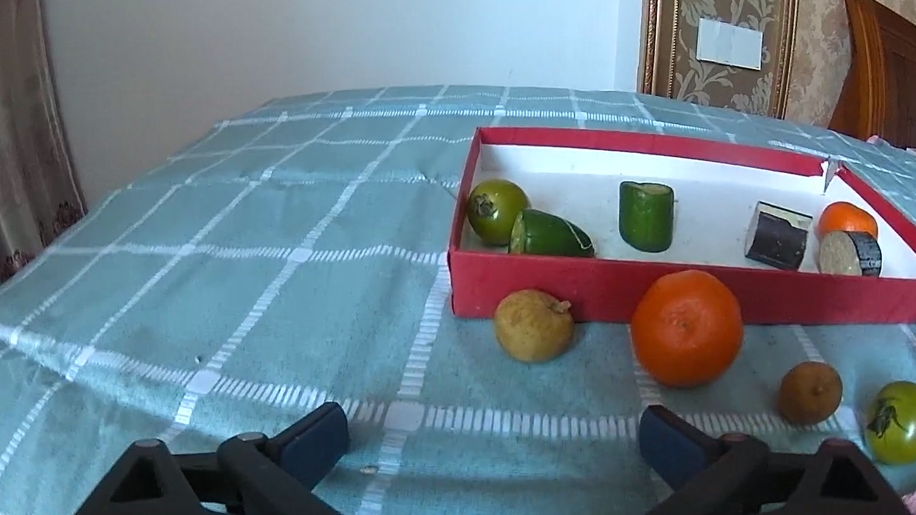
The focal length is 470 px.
Operator: Of the green tomato at (x=496, y=210) or the small orange at (x=847, y=220), which one would someone be wrong to call the one on the right in this photo?
Robot: the green tomato
Operator: Poking the green tomato at (x=496, y=210) so it drifts away from the brown fruit at (x=809, y=394): right or left side, as the camera sees it?
Robot: right
Operator: Tapping the small orange at (x=847, y=220) on its right edge sends it which way, toward the centre or away from the centre of the image?
Robot: toward the centre
